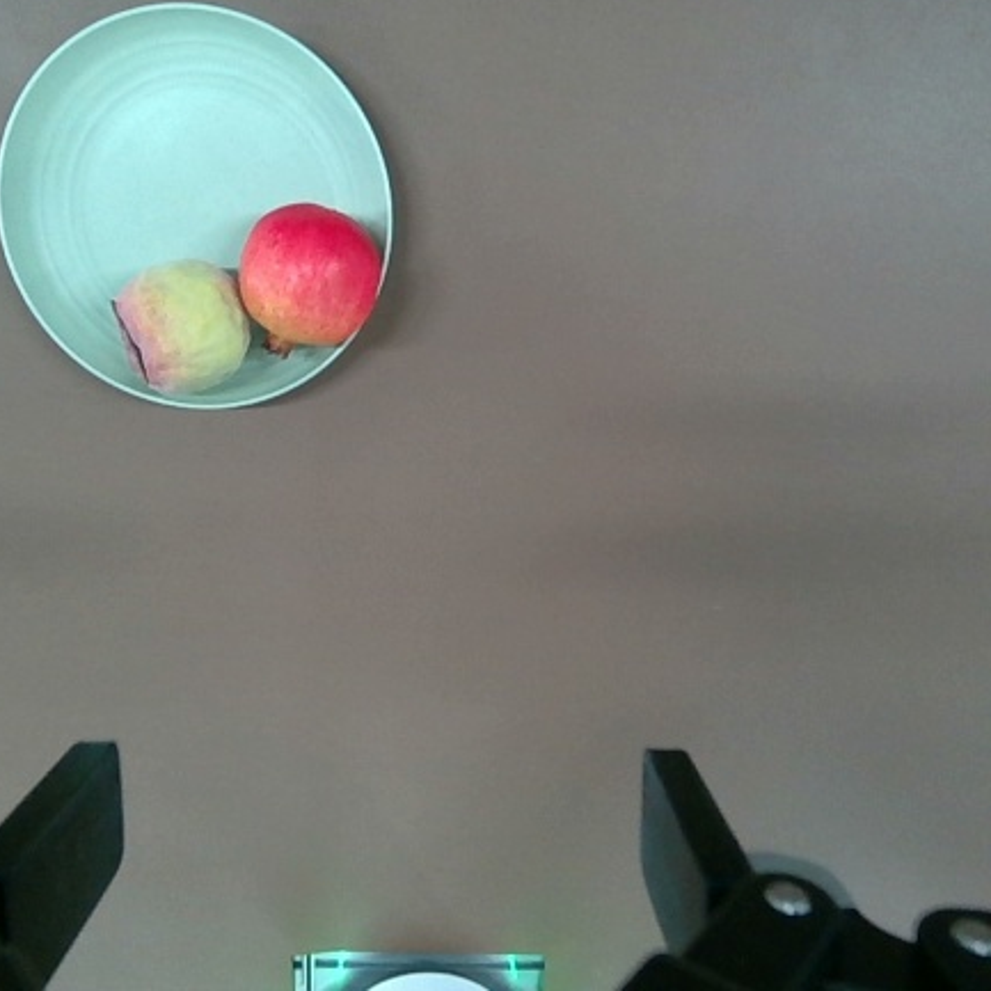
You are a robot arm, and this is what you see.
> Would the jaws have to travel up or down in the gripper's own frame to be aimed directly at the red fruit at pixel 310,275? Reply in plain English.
In the gripper's frame, the vertical direction toward the red fruit at pixel 310,275 is up.
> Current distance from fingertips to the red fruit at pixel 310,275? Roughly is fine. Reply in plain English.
About 354 mm from the red fruit at pixel 310,275.
